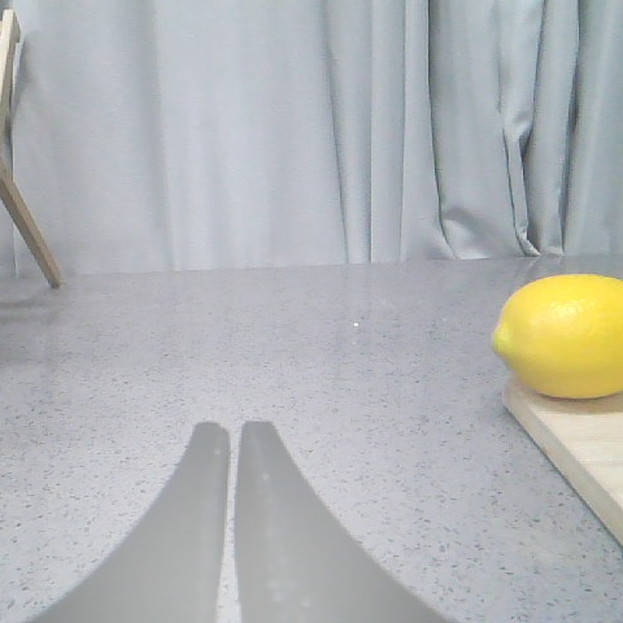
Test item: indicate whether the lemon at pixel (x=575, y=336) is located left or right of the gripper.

right

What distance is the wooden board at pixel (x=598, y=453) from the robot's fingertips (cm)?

24.5 cm

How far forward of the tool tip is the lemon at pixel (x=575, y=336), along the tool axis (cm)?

18.5 cm

